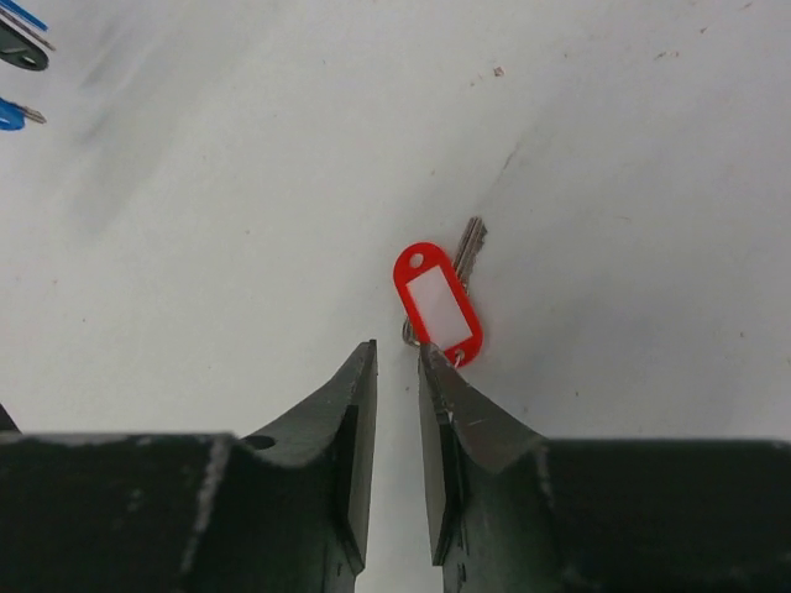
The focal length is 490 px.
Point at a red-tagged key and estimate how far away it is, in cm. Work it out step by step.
Location: (438, 305)
Edge pixels: (410, 246), (464, 365)
Size in the image = √((464 - 410)² + (365 - 246)²) = 131 px
Real size ≈ 4.8 cm
Distance from the camera = focal length × real size / size in the image = 490 × 4.8 / 131 = 18.0 cm
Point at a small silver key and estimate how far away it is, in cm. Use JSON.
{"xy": [471, 243], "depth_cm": 17.8}
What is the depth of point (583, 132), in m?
0.178
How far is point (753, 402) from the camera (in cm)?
15.1
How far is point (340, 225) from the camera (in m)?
0.194
